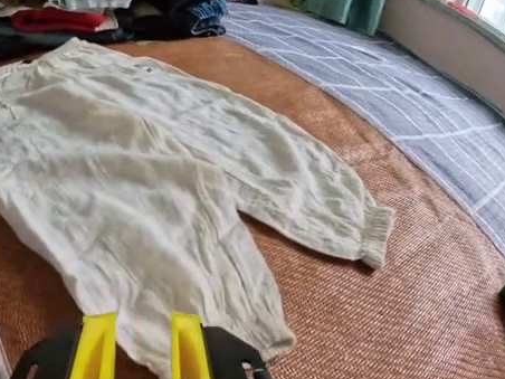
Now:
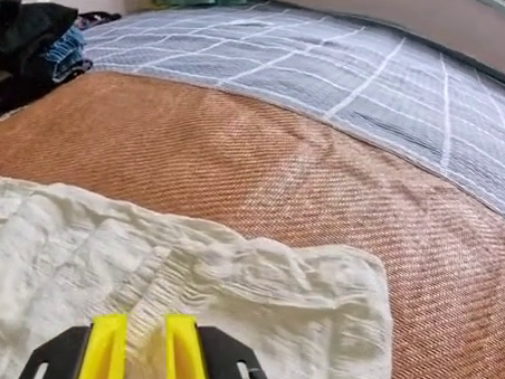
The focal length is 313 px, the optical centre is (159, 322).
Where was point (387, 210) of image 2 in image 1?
[410, 205]
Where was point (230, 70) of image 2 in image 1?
[334, 79]
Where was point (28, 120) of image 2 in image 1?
[163, 52]
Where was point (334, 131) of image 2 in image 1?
[395, 149]
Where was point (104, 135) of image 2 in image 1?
[222, 83]
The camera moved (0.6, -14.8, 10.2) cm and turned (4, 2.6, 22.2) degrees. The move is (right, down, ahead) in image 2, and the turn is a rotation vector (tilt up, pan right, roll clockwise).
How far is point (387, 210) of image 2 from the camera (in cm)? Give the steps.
Match in image 1: (410, 205)
Lens distortion: too large to triangulate
Estimated depth ≈ 30.2 cm
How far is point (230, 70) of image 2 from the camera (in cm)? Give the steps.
Match in image 1: (334, 79)
Lens distortion: too large to triangulate
Estimated depth ≈ 53.7 cm
